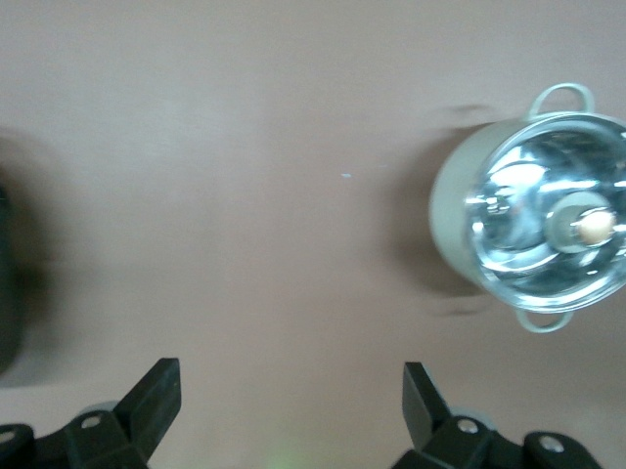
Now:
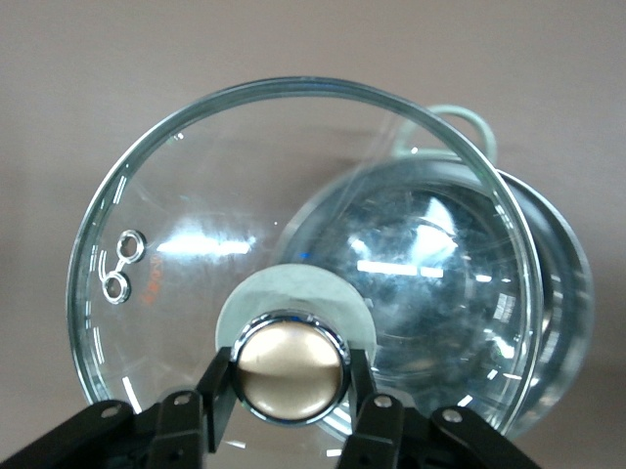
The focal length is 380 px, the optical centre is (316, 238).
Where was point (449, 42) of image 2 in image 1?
[523, 34]
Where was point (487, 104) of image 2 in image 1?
[552, 74]
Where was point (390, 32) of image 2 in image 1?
[482, 33]
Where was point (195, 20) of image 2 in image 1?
[341, 42]
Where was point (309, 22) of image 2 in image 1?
[425, 34]
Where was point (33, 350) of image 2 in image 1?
[239, 311]
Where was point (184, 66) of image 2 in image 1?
[336, 78]
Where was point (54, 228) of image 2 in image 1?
[247, 215]
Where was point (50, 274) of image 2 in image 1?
[247, 250]
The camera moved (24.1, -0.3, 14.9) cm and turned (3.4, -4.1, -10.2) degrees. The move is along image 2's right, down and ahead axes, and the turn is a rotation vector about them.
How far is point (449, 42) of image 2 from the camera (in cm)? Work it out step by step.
Match in image 1: (523, 34)
Lens distortion: small
Corrected for the turn = (523, 34) rotated by (-3.4, 4.1, 10.2) degrees = (585, 96)
Parallax in x = 585 − 449 = 136 px
Pixels from centre = 585 − 316 = 269 px
Depth = (focal length × move right − pixels from centre × move ahead) / parallax = (380 × 24.1 − 269 × 14.9) / 136 = (9158 − 4008.1) / 136 = 5149.9 / 136 = 37.9 cm
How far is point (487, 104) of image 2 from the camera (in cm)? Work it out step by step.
Match in image 1: (552, 74)
Lens distortion: small
Corrected for the turn = (552, 74) rotated by (-3.4, 4.1, 10.2) degrees = (611, 140)
Parallax in x = 611 − 487 = 124 px
Pixels from centre = 611 − 316 = 295 px
Depth = (focal length × move right − pixels from centre × move ahead) / parallax = (380 × 24.1 − 295 × 14.9) / 124 = (9158 − 4395.5) / 124 = 4762.5 / 124 = 38.4 cm
